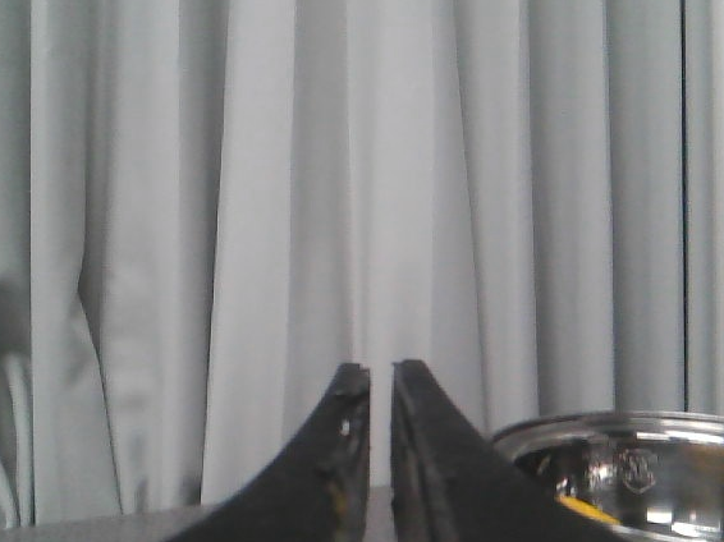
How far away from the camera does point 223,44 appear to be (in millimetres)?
695

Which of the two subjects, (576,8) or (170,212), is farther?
(576,8)

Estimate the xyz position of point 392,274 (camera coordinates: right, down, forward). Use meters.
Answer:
(0.034, 0.004, 0.720)

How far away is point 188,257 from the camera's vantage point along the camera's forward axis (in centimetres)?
66.0

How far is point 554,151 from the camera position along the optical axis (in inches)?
32.32

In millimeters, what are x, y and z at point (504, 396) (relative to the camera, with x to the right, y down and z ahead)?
(175, 155, 775)

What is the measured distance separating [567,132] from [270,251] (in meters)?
0.424

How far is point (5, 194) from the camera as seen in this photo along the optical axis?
0.615 meters

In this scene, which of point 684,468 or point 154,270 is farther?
point 154,270

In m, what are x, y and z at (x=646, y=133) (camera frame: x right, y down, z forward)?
(0.385, -0.186, 0.845)

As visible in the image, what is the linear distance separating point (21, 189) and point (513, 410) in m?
0.592

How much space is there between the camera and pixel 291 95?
66.8 centimetres

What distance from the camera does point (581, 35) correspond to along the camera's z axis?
0.808 meters

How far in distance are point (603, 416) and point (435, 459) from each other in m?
0.432

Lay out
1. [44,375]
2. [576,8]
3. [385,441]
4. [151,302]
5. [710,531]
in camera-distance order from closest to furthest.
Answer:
[710,531] < [44,375] < [151,302] < [385,441] < [576,8]

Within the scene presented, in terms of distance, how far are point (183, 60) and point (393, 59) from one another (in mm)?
228

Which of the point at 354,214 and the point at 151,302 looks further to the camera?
the point at 354,214

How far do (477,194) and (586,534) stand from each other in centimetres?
74.1

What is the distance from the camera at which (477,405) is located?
75.4 centimetres

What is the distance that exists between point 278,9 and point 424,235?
289mm

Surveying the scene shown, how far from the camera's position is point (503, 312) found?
2.534 feet

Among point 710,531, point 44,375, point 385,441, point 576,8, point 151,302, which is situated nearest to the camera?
point 710,531

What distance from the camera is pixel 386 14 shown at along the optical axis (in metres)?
0.712
